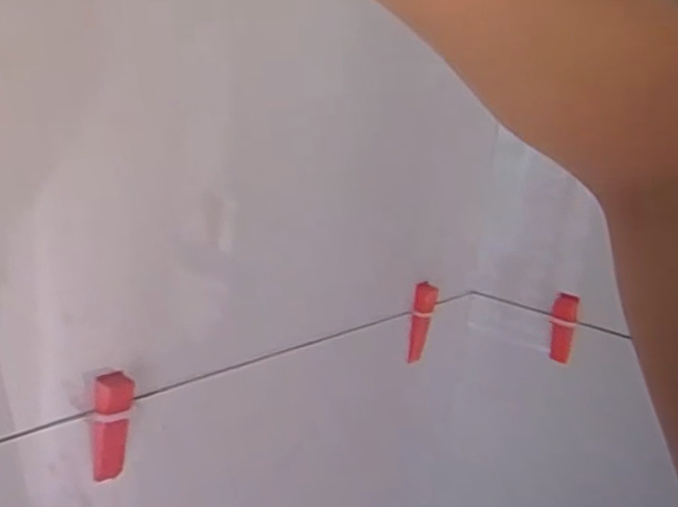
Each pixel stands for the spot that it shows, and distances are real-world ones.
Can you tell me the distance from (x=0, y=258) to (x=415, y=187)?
414 mm

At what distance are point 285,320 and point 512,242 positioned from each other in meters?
0.278

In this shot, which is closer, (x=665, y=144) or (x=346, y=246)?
(x=665, y=144)

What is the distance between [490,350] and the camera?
0.760 metres

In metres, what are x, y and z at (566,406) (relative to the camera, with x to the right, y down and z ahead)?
(0.227, 0.153, 0.728)

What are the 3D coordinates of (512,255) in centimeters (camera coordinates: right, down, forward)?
(16.9, 0.2, 71.9)

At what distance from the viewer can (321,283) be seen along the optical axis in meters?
0.825

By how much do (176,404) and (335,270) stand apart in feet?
0.853

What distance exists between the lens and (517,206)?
69.6cm

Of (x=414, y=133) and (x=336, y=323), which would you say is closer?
(x=414, y=133)

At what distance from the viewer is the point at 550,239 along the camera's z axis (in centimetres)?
68.5

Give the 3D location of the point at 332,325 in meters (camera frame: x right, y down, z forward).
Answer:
(-0.008, 0.082, 0.838)

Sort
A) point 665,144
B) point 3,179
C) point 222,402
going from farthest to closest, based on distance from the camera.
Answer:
point 222,402
point 3,179
point 665,144

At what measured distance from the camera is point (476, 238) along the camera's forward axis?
0.735m

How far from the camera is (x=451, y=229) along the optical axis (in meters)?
0.750

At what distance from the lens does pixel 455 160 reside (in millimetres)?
713

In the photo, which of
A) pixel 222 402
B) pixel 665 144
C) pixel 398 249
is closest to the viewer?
pixel 665 144

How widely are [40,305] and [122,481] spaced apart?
25.3 centimetres

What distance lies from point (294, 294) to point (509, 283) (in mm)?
244

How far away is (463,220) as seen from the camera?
0.741 metres

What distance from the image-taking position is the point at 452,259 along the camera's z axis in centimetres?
75.9

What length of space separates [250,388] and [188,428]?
91mm

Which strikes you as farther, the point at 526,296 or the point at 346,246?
the point at 346,246
